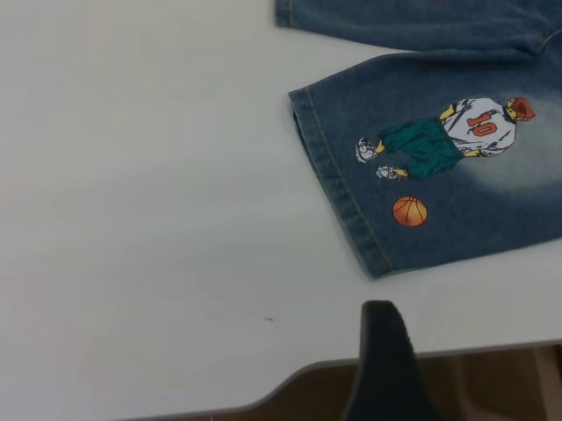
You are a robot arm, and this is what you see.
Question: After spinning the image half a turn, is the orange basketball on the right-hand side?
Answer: no

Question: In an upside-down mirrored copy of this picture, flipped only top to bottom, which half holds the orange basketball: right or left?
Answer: right

